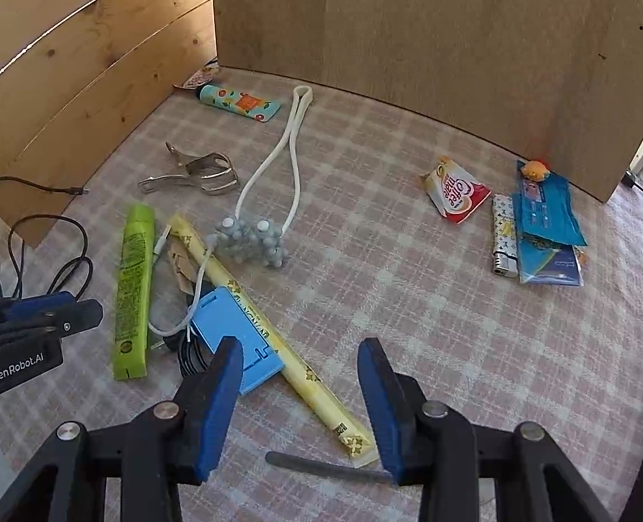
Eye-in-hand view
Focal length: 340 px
Prompt: Judge whether the surface at (24, 198) lies more than 130mm away from the camera. Yes or no?
Response: yes

Prompt: Can you tell how far the surface at (532, 298) is from the camera, in mm? Digits only.
Response: 248

Prompt: Give me the range from the camera to the surface at (440, 239). Report lengths in mm. Digits only.
Response: 277

Prompt: How far is the surface at (331, 364) from the surface at (11, 334), in mm? Digits only.
Response: 200

